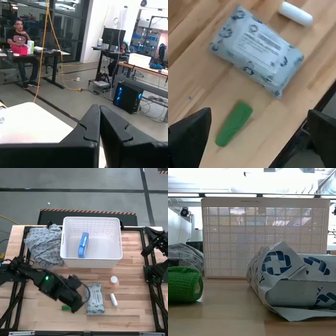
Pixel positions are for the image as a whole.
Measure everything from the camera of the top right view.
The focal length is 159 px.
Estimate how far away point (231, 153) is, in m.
0.36
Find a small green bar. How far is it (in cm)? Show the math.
Location: (234, 124)
Opposite edges: (218, 145), (247, 103)
Span in the image = √((247 - 218)² + (145 - 103)²) = 51 px
Real span ≈ 10.5 cm
Depth = focal length · real span / span in the image = 159 · 10.5 / 51 = 32.7 cm
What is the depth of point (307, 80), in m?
0.39
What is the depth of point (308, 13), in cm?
38.7
